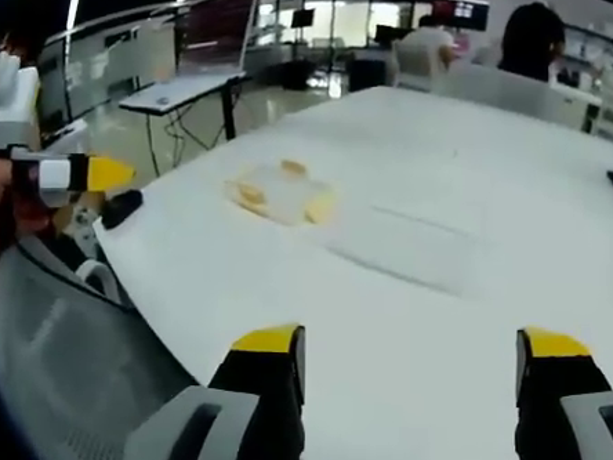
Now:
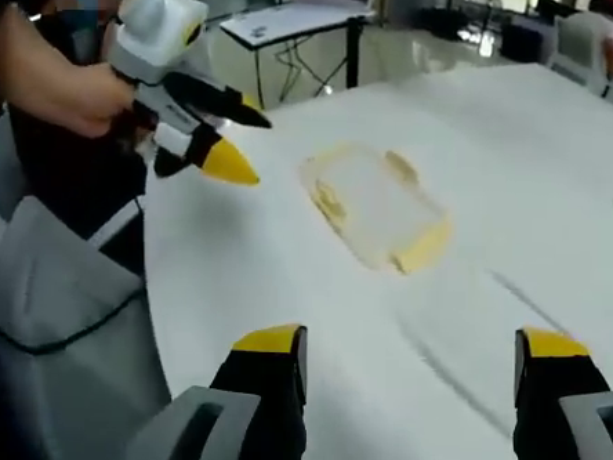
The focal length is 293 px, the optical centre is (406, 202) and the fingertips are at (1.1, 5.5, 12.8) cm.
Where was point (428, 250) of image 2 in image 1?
[328, 207]
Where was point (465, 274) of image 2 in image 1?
[359, 213]
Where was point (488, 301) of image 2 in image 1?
[382, 223]
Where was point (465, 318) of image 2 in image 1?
[369, 234]
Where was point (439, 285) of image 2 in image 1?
[343, 222]
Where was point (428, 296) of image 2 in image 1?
[337, 229]
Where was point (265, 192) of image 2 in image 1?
[198, 210]
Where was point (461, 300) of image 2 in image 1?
[361, 226]
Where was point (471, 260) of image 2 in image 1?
[361, 205]
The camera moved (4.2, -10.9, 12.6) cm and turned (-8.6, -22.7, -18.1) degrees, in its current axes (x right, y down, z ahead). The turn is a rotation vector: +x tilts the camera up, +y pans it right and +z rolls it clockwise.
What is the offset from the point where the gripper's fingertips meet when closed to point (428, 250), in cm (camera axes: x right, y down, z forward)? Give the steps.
In image 1: (328, 207)
Lens distortion: small
With the camera's turn undone = (328, 207) rotated by (8.6, 22.7, 18.1) degrees = (453, 157)
Shift in y = 157 - 250 = -93 px
Pixels from centre = 157 - 202 = -45 px
Depth = (focal length * move down - pixels from centre * move ahead) / shift = (293 * (-10.9) - (-45) * 12.6) / (-93) = (-3193.7 - (-567)) / (-93) = -2626.7 / (-93) = 28.2 cm
Right of the camera = (x - centre x) * depth / focal length = (428 - 406) * 28.2 / 293 = 2.1 cm
Down from the camera = (y - centre y) * depth / focal length = (250 - 202) * 28.2 / 293 = 4.6 cm
From the fingertips = (right, down, depth) - fingertips = (2.1, 4.6, 28.2) - (1.1, 5.5, 12.8) = (1.0, -0.9, 15.4) cm
Would the fingertips close on that exact spot? no
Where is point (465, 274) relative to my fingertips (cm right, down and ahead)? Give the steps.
In image 1: (359, 213)
Lens distortion: small
With the camera's turn undone = (359, 213) rotated by (8.6, 22.7, 18.1) degrees = (481, 172)
Shift in y = 172 - 274 = -102 px
Pixels from centre = 172 - 202 = -30 px
Depth = (focal length * move down - pixels from centre * move ahead) / shift = (293 * (-10.9) - (-30) * 12.6) / (-102) = (-3193.7 - (-378)) / (-102) = -2815.7 / (-102) = 27.6 cm
Right of the camera ≈ 5.8 cm
Down from the camera ≈ 7.0 cm
From the fingertips = (right, down, depth) - fingertips = (5.8, 7.0, 27.6) - (1.1, 5.5, 12.8) = (4.7, 1.5, 14.8) cm
Would the fingertips close on that exact spot? no
